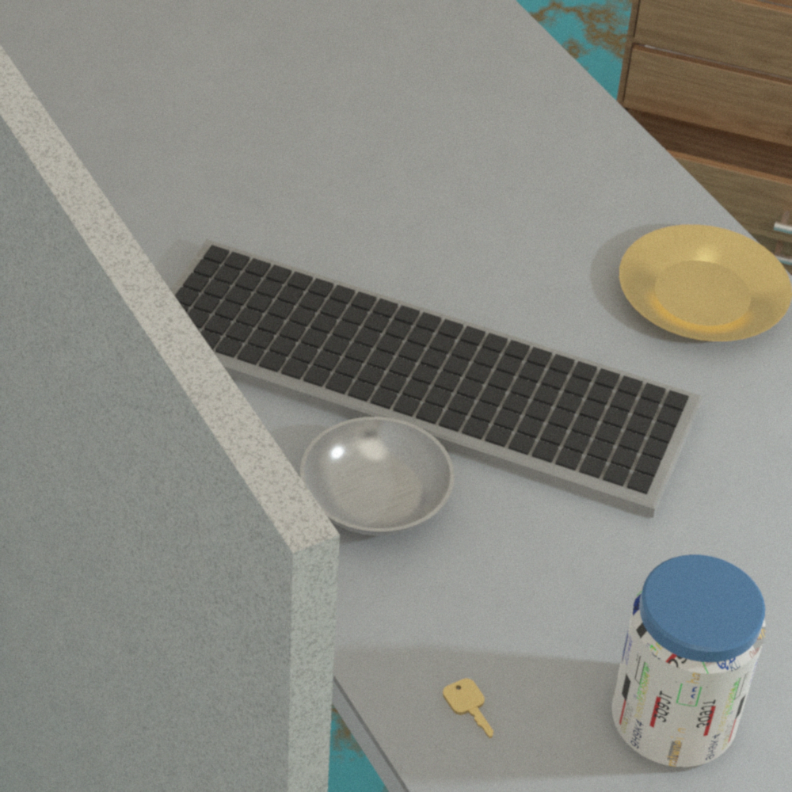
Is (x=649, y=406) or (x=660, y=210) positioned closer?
(x=649, y=406)

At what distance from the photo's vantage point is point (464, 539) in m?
1.470

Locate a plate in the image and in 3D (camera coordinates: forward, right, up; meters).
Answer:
(705, 283), at (1.676, 0.260, 0.095)

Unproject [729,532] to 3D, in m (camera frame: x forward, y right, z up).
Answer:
(1.489, 0.250, -0.102)

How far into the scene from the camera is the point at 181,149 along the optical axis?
177.1 cm

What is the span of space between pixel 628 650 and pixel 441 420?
295 mm

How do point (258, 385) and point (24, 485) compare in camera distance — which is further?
point (258, 385)

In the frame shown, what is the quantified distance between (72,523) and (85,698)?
0.562 ft

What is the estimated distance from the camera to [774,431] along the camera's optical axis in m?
1.565

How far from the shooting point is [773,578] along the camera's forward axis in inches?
57.46

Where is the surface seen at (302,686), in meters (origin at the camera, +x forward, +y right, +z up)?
(0.814, -0.038, -0.119)

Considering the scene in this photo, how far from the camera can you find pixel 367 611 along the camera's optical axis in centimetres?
141.9

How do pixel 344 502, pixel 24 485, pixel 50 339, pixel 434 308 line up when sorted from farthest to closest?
pixel 434 308 > pixel 344 502 > pixel 24 485 > pixel 50 339

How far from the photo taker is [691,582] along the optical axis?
128.4 centimetres

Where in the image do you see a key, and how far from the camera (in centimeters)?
[467, 702], 136.4 centimeters

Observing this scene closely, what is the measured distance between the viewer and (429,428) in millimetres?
1528

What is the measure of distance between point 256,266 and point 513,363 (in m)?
0.233

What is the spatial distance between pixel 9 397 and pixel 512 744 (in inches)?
17.44

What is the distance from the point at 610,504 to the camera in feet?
4.927
